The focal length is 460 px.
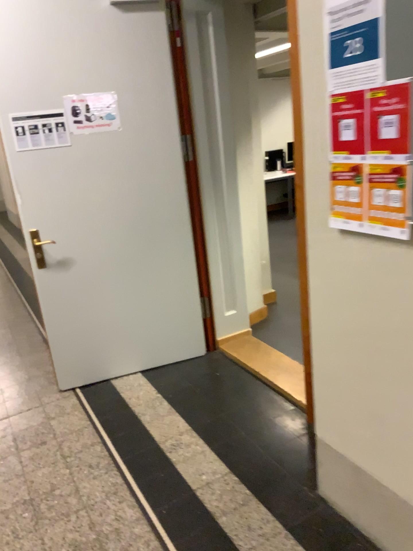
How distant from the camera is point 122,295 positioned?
9.87ft

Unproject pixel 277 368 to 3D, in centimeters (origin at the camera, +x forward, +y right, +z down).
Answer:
(297, 46, 64)

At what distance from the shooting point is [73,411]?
2783mm

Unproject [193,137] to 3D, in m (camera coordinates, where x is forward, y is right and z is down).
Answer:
(2.96, -0.08, -0.85)

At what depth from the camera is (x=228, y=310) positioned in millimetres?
3418

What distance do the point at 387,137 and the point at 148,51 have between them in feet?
6.27

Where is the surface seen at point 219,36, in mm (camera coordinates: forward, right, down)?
(2951, 89, -1491)

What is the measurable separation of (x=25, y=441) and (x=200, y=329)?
1.31 meters

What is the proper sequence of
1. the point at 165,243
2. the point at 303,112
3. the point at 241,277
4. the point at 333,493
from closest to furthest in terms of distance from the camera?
the point at 303,112 → the point at 333,493 → the point at 165,243 → the point at 241,277

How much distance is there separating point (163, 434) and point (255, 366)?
0.82m

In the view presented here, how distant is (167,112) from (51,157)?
0.75 meters

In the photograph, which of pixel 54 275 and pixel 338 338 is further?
pixel 54 275

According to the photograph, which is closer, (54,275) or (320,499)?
(320,499)

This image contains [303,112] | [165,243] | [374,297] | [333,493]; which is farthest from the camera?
[165,243]

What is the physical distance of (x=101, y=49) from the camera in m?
2.61

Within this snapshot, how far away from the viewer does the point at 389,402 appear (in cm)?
147

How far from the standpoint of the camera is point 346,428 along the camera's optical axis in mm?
1689

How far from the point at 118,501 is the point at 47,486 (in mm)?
389

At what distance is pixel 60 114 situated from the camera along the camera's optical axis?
2.62m

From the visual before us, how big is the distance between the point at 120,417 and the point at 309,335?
1410 millimetres

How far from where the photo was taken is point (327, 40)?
1329mm

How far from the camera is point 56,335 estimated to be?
2924 mm

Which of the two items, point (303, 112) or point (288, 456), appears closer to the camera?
point (303, 112)
